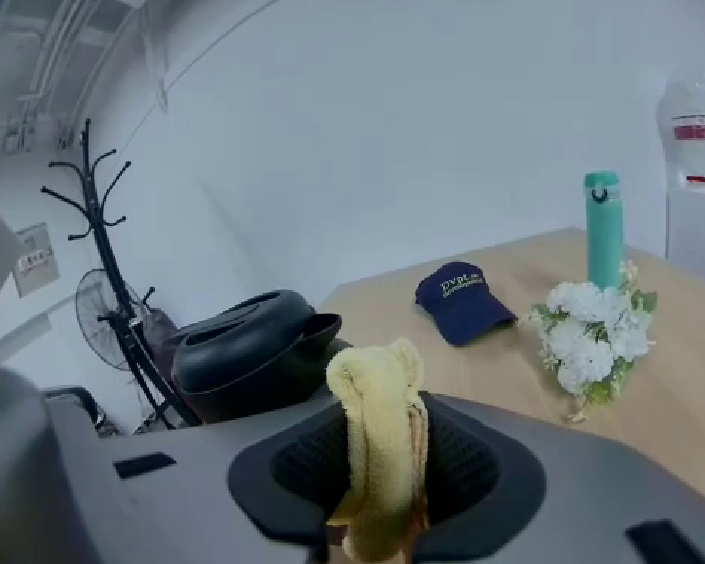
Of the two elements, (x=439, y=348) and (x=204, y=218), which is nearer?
(x=439, y=348)

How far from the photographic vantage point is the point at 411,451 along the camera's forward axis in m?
0.084

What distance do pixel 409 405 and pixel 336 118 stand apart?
1010 mm

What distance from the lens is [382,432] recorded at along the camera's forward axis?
0.281 ft

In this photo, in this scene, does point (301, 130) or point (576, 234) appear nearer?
point (576, 234)

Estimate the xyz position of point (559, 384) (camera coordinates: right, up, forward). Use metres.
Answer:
(0.251, -0.131, 0.195)

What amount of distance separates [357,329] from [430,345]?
21.7cm

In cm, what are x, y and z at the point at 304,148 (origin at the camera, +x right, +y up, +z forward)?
(-21.7, 56.3, 87.8)

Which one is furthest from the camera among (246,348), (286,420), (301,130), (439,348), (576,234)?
(301,130)

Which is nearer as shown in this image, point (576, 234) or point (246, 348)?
point (246, 348)

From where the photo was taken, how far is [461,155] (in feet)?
2.344

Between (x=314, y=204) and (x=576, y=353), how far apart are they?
97.3cm

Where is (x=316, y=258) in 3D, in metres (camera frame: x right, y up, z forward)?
(-0.168, 0.109, 1.038)

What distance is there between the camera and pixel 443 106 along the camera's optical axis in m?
0.669

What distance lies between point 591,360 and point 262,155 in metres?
1.223

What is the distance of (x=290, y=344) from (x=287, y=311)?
0.065ft

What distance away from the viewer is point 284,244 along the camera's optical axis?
1.059 meters

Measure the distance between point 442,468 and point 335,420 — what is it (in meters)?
0.051

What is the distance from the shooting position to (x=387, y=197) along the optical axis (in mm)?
854

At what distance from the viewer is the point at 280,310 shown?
0.408ft

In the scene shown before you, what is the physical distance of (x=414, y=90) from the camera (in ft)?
2.225

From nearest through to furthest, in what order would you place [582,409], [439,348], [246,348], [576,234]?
[246,348]
[582,409]
[439,348]
[576,234]

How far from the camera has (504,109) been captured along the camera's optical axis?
1.965ft
